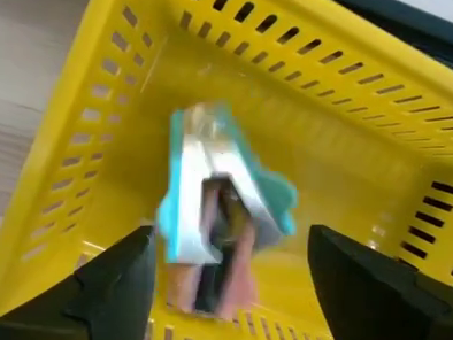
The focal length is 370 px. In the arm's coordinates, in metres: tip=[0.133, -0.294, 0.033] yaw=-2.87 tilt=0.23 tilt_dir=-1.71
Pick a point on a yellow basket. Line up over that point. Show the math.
Yellow basket: pixel (421, 164)
Going straight down, the gripper lands at: (231, 228)
Gap right in the picture ≈ 0.088 m
Gap up in the picture ≈ 0.016 m
Picture right, in the arm's axes = (cos(yaw), sin(yaw)) = (cos(-2.87), sin(-2.87)) = (-0.963, -0.268)
Picture up, in the arm's axes = (-sin(yaw), cos(yaw)) = (0.268, -0.963)
Move = gap right · picture right + gap up · picture up = 0.088 · (-0.963, -0.268) + 0.016 · (0.268, -0.963) = (-0.080, -0.039) m
New position = tip + move = (0.133, -0.294) + (-0.080, -0.039) = (0.053, -0.333) m
Length of the move = √((-0.080)² + (-0.039)²) = 0.089 m
Already lined up (within 0.02 m)? 0.089 ≥ 0.02, so no
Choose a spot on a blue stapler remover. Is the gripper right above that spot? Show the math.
Blue stapler remover: pixel (212, 154)
Going straight down, the gripper lands at: (231, 228)
Gap right in the picture ≈ -0.007 m
Gap up in the picture ≈ 0.025 m
Picture right, in the arm's axes = (cos(yaw), sin(yaw)) = (cos(-2.87), sin(-2.87)) = (-0.963, -0.268)
Picture up, in the arm's axes = (-sin(yaw), cos(yaw)) = (0.268, -0.963)
Move = gap right · picture right + gap up · picture up = -0.007 · (-0.963, -0.268) + 0.025 · (0.268, -0.963) = (0.013, -0.022) m
New position = tip + move = (0.133, -0.294) + (0.013, -0.022) = (0.146, -0.316) m
Length of the move = √(0.013² + (-0.022)²) = 0.026 m
Lined up (within 0.02 m)? 0.026 ≥ 0.02, so no
